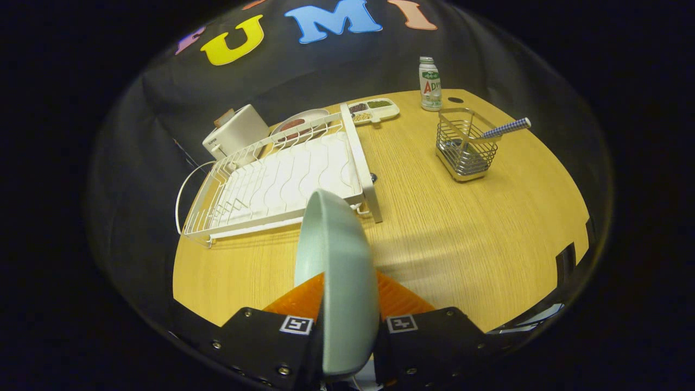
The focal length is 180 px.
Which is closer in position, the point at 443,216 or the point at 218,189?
the point at 443,216

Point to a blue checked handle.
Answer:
(504, 127)

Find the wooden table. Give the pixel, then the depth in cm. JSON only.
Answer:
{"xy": [461, 245], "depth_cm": 18.1}

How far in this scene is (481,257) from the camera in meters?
0.161

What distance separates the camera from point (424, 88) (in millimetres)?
348

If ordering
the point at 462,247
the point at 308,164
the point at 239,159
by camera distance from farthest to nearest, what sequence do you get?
the point at 239,159 → the point at 308,164 → the point at 462,247

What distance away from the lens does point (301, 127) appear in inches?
14.10

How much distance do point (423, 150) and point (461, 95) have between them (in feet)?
1.668

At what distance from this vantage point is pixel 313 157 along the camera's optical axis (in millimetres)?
367

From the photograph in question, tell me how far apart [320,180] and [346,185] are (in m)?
0.056

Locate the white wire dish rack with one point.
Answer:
(276, 179)

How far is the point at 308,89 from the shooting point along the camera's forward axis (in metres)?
0.586

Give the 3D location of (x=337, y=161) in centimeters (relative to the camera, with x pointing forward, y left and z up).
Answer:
(33.5, 2.8, 9.1)

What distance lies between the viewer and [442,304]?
0.141 metres

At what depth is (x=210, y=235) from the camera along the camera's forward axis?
0.309 metres

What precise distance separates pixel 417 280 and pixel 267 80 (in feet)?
2.849

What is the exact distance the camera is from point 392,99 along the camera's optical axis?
0.540m

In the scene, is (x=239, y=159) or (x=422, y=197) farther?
(x=239, y=159)

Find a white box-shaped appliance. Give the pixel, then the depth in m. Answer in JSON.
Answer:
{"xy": [234, 132], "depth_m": 0.358}

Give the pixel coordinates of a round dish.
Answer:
[301, 121]

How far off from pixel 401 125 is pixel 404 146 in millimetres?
113

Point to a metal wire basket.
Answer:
(466,146)

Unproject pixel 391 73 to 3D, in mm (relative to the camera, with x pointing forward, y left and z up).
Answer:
(559, -168, 647)
